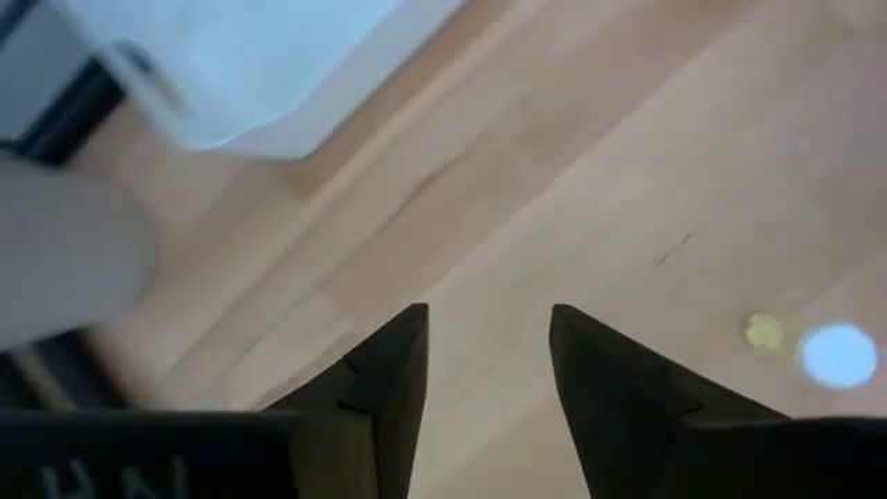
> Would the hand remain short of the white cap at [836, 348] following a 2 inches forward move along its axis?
Yes.
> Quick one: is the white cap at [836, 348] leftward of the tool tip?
No.
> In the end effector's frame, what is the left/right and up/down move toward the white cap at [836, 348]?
Right: 5.9 inches / down: 1.7 inches.
